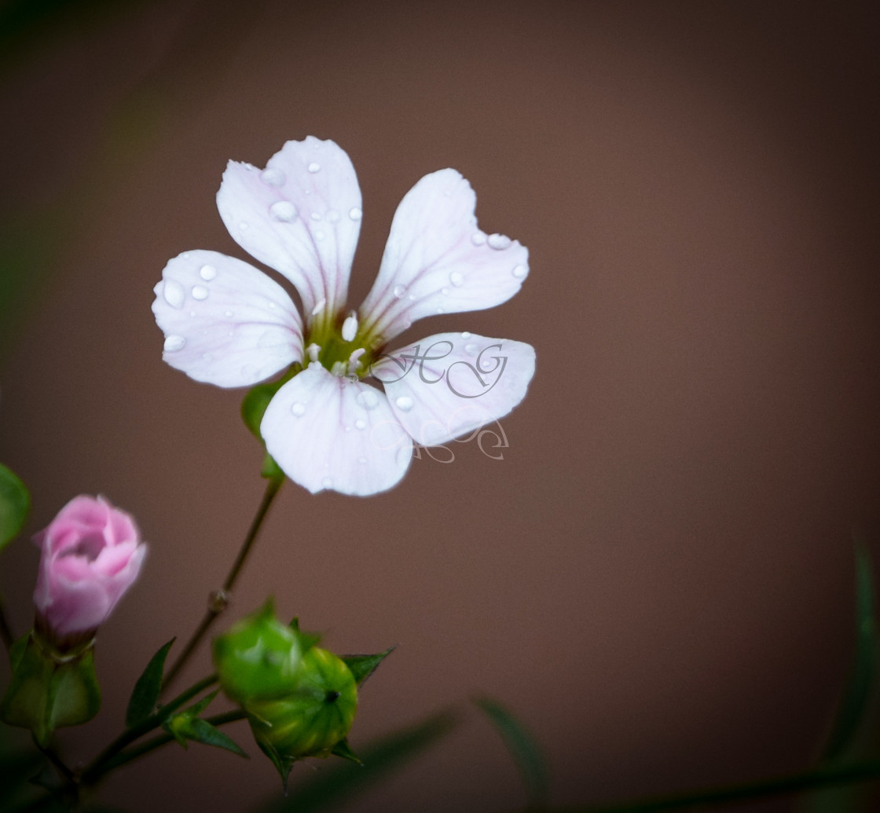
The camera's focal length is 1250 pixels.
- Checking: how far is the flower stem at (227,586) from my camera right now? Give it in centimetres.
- That's 6.8 cm.
